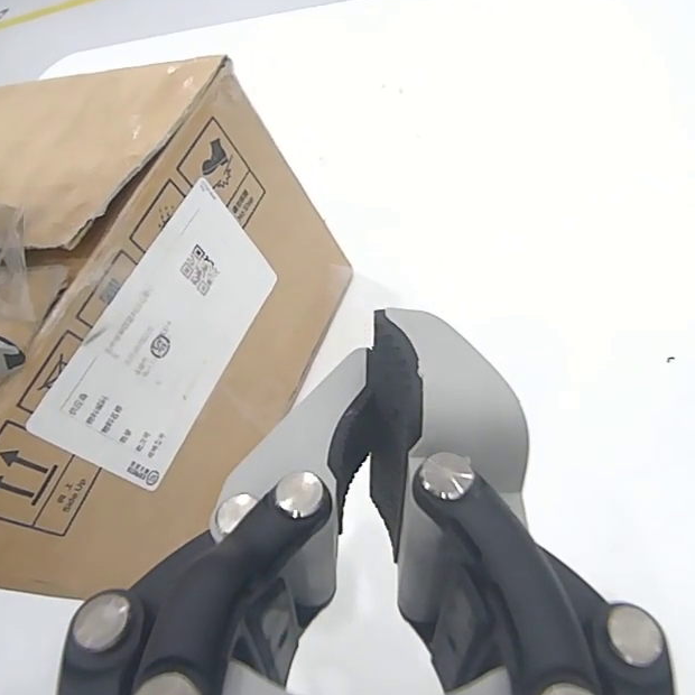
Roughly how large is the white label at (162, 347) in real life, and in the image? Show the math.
Physical size ≈ 12.4 cm
Edge pixels: (88, 460), (243, 227)
Size in pixels = √((243 - 88)² + (460 - 227)²) = 280 px
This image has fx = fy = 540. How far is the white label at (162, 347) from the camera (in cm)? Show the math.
Distance = focal length · physical size / size in pixels = 540 · 12.4 / 280 = 23.9 cm
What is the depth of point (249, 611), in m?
0.074
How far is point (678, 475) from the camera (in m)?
0.243
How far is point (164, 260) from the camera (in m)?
0.229
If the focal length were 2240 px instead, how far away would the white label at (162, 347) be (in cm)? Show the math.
Distance = focal length · physical size / size in pixels = 2240 · 12.4 / 280 = 99.2 cm
